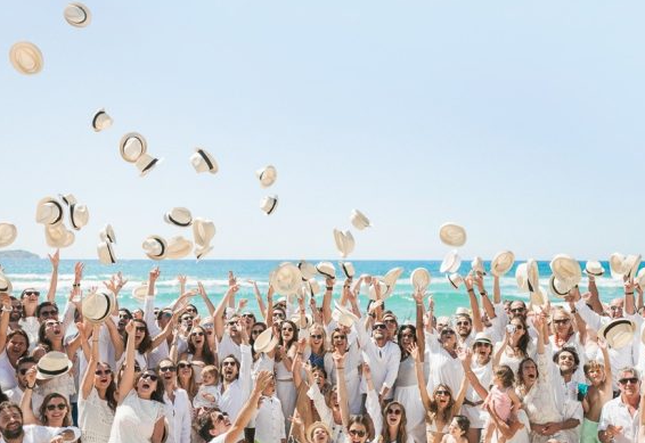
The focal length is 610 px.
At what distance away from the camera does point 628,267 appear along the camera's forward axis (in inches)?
322

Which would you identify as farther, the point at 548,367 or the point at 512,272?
the point at 512,272

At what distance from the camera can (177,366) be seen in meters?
7.04

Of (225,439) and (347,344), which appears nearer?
(225,439)

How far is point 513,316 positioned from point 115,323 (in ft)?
16.6

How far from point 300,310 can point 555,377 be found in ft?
13.9

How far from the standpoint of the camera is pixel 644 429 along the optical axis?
20.1 feet

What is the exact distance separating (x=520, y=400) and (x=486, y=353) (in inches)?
29.5

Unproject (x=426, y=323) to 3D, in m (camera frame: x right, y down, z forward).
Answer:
(1.63, 1.60, 9.36)

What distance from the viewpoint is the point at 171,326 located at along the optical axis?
334 inches

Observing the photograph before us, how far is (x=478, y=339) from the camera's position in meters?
7.32

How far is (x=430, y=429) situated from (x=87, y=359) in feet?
13.0

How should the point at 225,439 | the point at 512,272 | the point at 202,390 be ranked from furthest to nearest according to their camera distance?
the point at 512,272
the point at 202,390
the point at 225,439

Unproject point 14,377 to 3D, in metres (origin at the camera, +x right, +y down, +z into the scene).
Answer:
(-3.43, 1.75, 6.96)

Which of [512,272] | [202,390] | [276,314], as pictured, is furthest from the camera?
[512,272]

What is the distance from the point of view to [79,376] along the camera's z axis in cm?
757

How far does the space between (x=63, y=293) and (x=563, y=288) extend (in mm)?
44676

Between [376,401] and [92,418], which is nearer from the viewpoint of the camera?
[92,418]

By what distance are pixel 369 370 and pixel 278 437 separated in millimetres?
1423

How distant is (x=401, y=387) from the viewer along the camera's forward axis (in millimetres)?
7933

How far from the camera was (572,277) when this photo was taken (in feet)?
23.4

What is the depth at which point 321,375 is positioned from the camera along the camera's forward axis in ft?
24.9

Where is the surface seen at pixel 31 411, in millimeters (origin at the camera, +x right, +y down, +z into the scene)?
(-2942, 1936, 6295)
